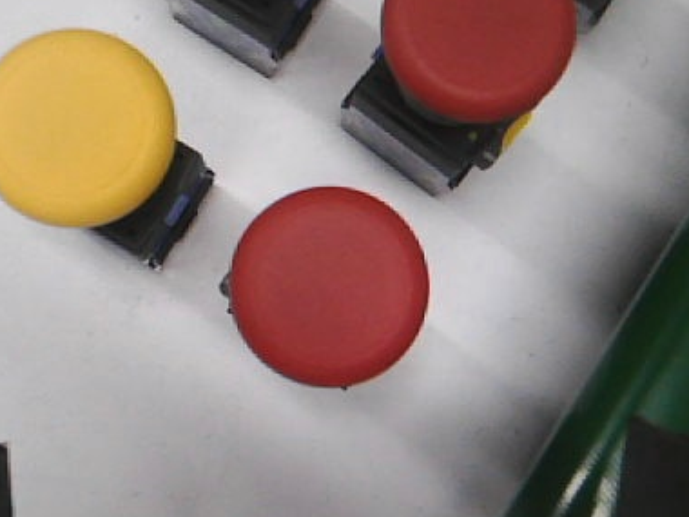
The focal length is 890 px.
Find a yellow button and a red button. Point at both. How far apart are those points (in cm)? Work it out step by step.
Yellow button: at (77, 113), depth: about 16.9 cm
Red button: at (330, 273), depth: about 16.7 cm
Difference in the image plane: about 5.7 cm
Depth difference = 16.9 - 16.7 = 0.2 cm
Total distance = sqrt(difference in the image plane^2 + depth difference^2) = sqrt(5.7^2 + 0.2^2) = 5.7 cm
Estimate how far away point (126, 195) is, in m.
0.168
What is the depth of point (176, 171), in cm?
20.6
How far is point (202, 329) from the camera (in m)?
0.240
